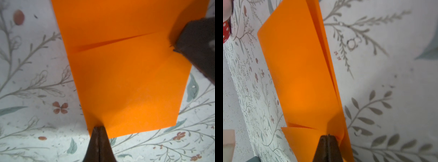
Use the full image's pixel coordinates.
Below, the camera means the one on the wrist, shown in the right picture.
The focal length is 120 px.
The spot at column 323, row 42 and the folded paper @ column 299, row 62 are 3.5 cm apart.
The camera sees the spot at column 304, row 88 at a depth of 11.1 cm.
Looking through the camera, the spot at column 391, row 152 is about 6.6 cm away.
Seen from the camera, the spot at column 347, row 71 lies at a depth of 7.3 cm.
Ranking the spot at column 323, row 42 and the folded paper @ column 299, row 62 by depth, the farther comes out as the folded paper @ column 299, row 62.
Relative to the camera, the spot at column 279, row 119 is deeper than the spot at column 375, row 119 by 11.6 cm.
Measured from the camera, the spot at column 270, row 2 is 11.9 cm away.
